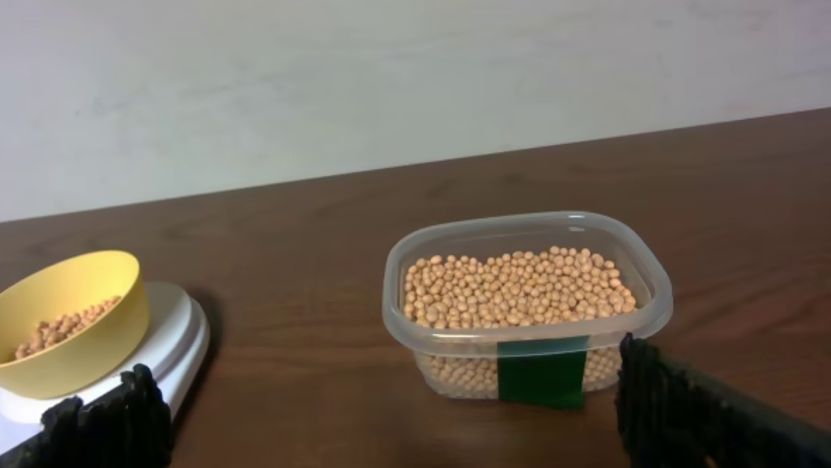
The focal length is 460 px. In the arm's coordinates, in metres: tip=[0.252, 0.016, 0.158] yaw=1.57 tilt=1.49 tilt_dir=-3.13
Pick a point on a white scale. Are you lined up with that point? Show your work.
White scale: pixel (178, 337)
Spot straight below the gripper: below the image
Gap right in the image ≈ -0.168 m
Gap up in the image ≈ 0.189 m
Image right, in the arm's axes = (cos(yaw), sin(yaw)) = (cos(1.57), sin(1.57)) = (0.001, 1.000)
Image up, in the arm's axes = (-sin(yaw), cos(yaw)) = (-1.000, 0.001)
Move = gap right · image right + gap up · image up = -0.168 · (0.001, 1.000) + 0.189 · (-1.000, 0.001) = (-0.189, -0.168) m
Target = tip + move = (0.252, 0.016) + (-0.189, -0.168) = (0.063, -0.152) m
Distance to move = √((-0.189)² + (-0.168)²) = 0.253 m
Lined up (within 0.02 m)? 0.253 ≥ 0.02, so no
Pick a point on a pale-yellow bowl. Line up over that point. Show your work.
Pale-yellow bowl: pixel (71, 355)
Spot straight below the gripper: below the image
Gap right in the image ≈ -0.213 m
Gap up in the image ≈ 0.147 m
Image right, in the arm's axes = (cos(yaw), sin(yaw)) = (cos(1.57), sin(1.57)) = (0.001, 1.000)
Image up, in the arm's axes = (-sin(yaw), cos(yaw)) = (-1.000, 0.001)
Move = gap right · image right + gap up · image up = -0.213 · (0.001, 1.000) + 0.147 · (-1.000, 0.001) = (-0.147, -0.213) m
Target = tip + move = (0.252, 0.016) + (-0.147, -0.213) = (0.105, -0.197) m
Distance to move = √((-0.147)² + (-0.213)²) = 0.259 m
Already lined up (within 0.02 m)? 0.259 ≥ 0.02, so no
